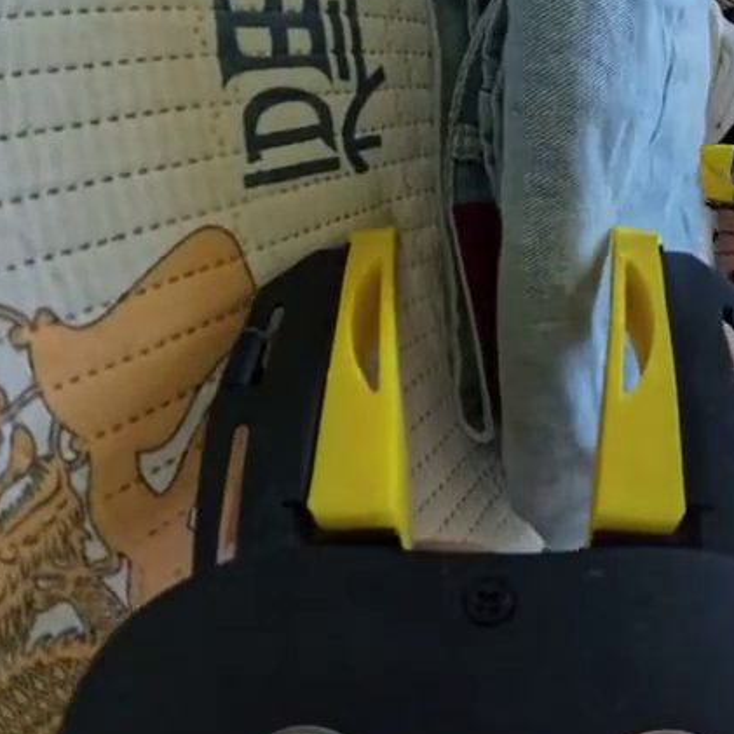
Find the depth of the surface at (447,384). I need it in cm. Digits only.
20.7

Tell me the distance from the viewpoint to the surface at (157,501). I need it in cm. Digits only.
13.3

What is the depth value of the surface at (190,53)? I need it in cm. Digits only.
11.6

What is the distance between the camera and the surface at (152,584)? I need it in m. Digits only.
0.131

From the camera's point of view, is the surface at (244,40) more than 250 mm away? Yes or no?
No.

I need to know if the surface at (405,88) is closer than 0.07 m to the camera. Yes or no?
No.

